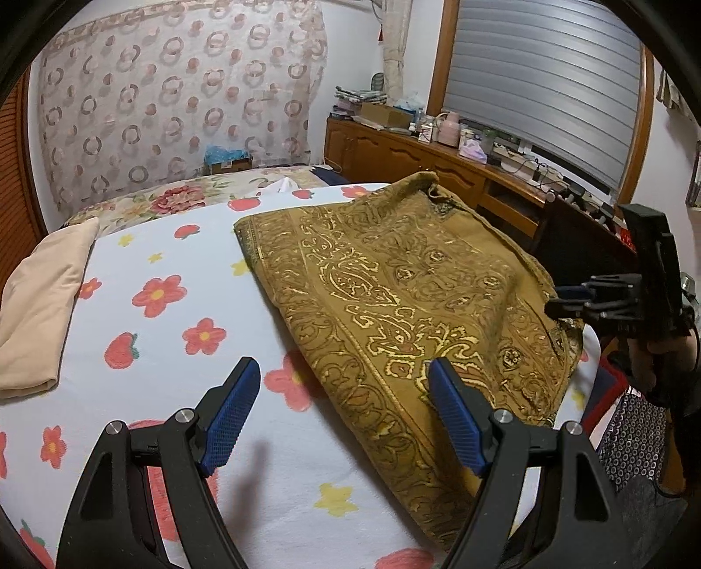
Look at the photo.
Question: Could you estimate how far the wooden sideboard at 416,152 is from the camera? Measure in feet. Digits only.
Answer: 4.4

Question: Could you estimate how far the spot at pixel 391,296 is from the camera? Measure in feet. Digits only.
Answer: 0.7

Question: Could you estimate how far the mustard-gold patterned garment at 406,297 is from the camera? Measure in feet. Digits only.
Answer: 0.7

